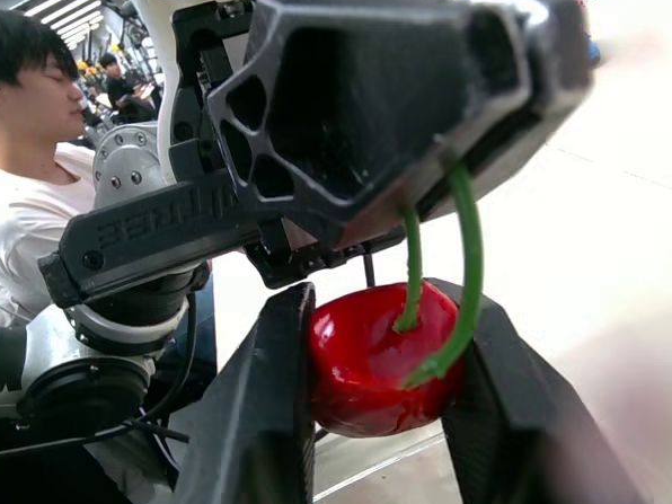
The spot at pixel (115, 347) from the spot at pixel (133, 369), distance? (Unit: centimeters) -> Approx. 1.9 cm.
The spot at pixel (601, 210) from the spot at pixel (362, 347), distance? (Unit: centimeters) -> Approx. 33.7 cm.
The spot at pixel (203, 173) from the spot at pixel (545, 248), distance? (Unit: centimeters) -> Approx. 29.8 cm.
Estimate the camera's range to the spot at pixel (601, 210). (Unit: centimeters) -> Approx. 33.8 cm.
